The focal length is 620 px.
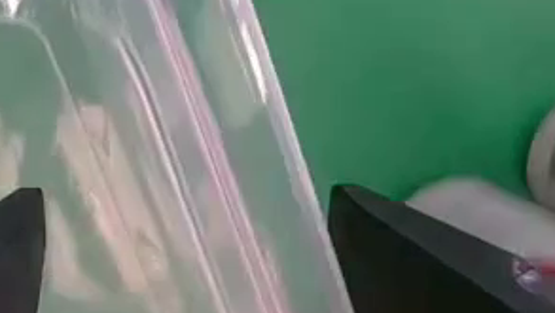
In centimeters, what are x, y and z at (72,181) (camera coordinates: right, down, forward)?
(-7.8, 1.0, 22.6)

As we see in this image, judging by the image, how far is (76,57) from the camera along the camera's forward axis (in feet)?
0.706

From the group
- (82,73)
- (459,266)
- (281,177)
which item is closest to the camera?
(459,266)

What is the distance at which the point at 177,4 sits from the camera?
22.2cm

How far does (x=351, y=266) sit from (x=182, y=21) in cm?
13.9

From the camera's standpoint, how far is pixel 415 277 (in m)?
0.092

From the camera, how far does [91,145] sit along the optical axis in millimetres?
225

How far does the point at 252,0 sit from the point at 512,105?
0.386ft

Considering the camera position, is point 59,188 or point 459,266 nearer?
point 459,266

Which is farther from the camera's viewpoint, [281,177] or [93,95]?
[281,177]

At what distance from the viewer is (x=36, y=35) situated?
209mm

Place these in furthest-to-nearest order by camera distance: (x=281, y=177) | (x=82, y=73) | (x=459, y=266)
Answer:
(x=281, y=177) > (x=82, y=73) > (x=459, y=266)

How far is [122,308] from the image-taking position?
246mm

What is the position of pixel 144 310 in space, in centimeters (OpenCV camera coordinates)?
(-5.4, 6.3, 24.9)

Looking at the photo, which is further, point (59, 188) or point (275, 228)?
point (275, 228)

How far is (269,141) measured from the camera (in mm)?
247

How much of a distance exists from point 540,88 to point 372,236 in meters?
0.202

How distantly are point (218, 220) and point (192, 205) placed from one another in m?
0.013

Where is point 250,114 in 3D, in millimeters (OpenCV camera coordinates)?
(-11, -16, 242)

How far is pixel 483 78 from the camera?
0.268 m

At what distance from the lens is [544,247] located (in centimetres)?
22.2

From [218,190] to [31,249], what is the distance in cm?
15.6
